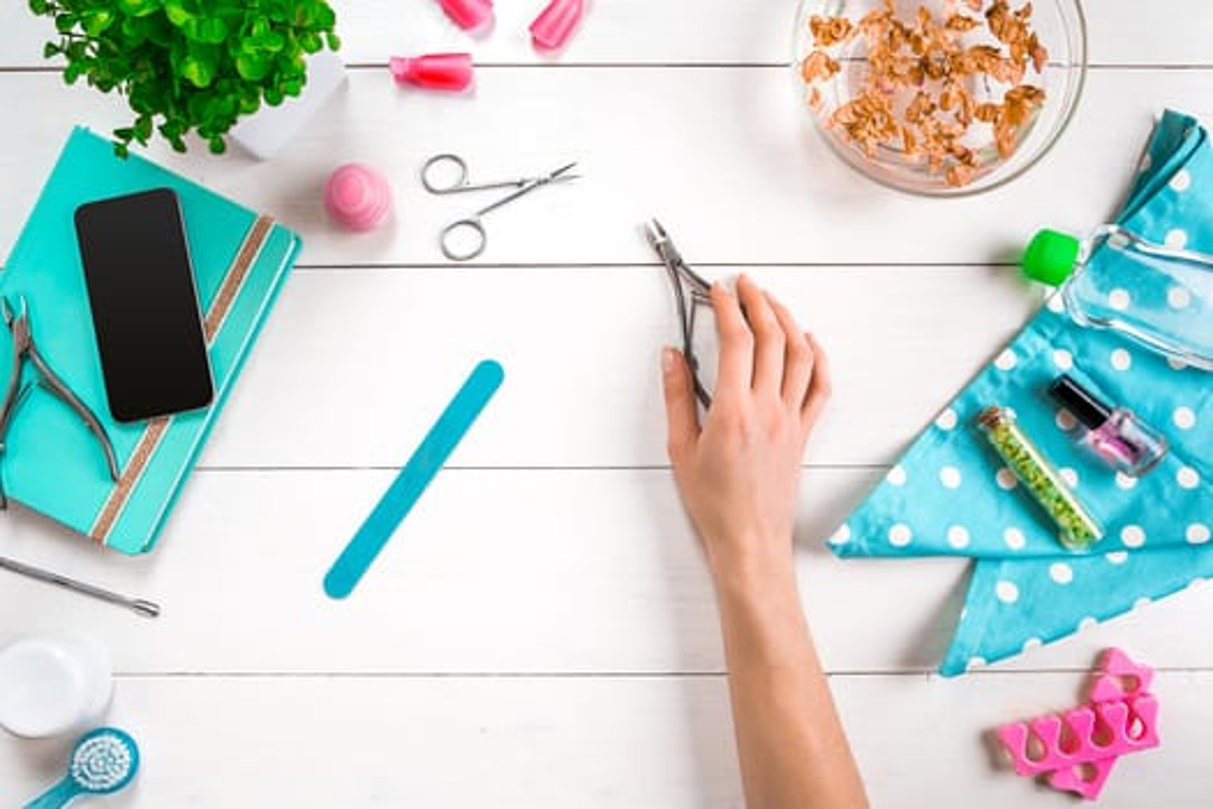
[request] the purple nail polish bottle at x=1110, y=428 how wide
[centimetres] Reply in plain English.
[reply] The purple nail polish bottle at x=1110, y=428 has a width of 3.2 cm.
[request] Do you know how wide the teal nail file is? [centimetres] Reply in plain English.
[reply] The physical width of the teal nail file comes out to 1.9 cm.
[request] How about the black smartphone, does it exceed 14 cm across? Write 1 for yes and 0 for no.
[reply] 0
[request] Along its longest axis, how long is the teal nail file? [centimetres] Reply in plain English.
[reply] The true length of the teal nail file, not its pixel size, is 17.9 cm.
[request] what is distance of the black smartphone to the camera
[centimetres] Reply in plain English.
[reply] The range from the camera to the black smartphone is 102.7 cm.
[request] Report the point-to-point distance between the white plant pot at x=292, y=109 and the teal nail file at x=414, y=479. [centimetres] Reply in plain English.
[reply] The vector from the white plant pot at x=292, y=109 to the teal nail file at x=414, y=479 has a length of 24.2 cm.
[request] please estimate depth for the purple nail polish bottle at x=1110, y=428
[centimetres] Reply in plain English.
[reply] Relative to the camera, the purple nail polish bottle at x=1110, y=428 sits at a depth of 102.0 cm.
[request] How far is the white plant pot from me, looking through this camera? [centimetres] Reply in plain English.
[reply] From the viewpoint of this photo, the white plant pot is 103.2 cm away.
